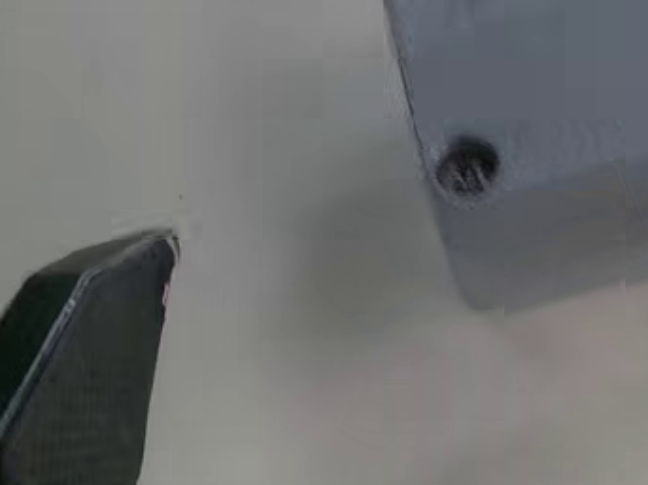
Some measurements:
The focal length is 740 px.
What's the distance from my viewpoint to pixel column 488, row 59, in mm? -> I'd say 92 mm.
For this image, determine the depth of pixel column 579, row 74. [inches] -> Looks like 3 in.
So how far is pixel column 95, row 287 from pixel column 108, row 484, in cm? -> My estimate is 2 cm.
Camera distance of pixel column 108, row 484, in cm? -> Approximately 8 cm.
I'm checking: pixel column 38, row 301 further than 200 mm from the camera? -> nope
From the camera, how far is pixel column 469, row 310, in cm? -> Approximately 15 cm.
